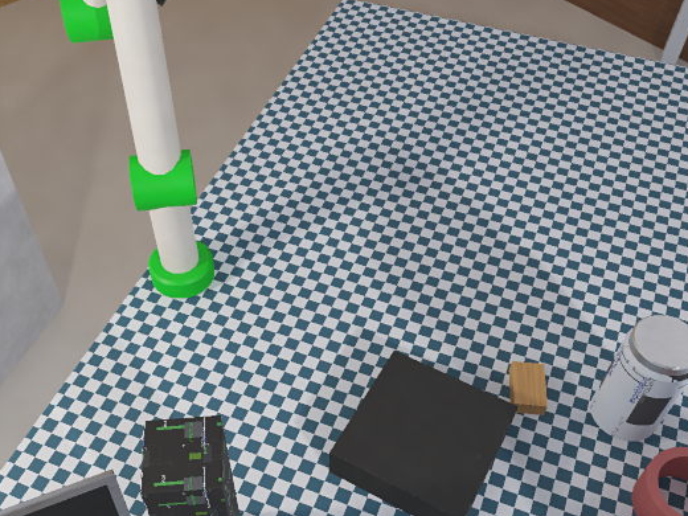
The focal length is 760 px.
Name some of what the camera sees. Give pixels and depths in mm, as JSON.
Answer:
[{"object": "jar", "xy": [646, 377], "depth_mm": 818}, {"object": "box", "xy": [422, 442], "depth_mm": 845}]

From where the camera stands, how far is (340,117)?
1.311 metres

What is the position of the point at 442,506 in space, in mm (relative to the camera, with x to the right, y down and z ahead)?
(103, 261, 795)

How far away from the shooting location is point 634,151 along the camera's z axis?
4.153ft

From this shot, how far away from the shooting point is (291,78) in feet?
4.533

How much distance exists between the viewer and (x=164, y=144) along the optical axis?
2.895ft

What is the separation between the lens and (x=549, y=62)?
4.681 ft

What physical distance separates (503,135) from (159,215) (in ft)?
2.017

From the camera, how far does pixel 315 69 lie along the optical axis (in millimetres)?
1402

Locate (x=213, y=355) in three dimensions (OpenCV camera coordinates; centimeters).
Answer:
(-16.9, 12.5, 97.4)

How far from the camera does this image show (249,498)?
843mm

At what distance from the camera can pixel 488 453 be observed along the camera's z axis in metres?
0.839
